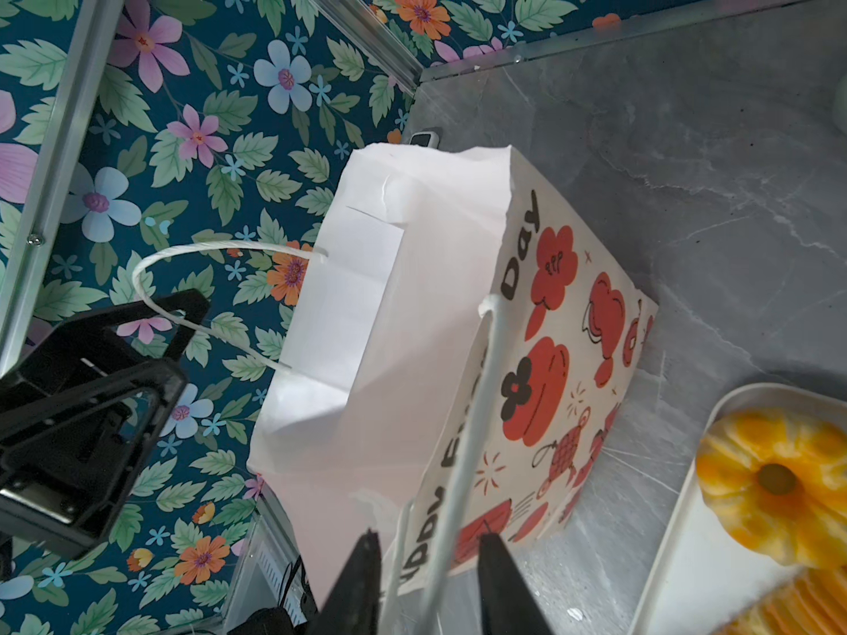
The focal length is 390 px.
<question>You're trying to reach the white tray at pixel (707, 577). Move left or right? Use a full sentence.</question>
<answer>Aligning the TCP with the white tray at pixel (707, 577) requires a shift to the right.</answer>
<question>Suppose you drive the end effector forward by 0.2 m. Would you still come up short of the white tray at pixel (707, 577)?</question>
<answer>no</answer>
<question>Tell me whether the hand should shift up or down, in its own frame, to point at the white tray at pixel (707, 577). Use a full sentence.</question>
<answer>In the tool frame, the vertical direction toward the white tray at pixel (707, 577) is down.</answer>
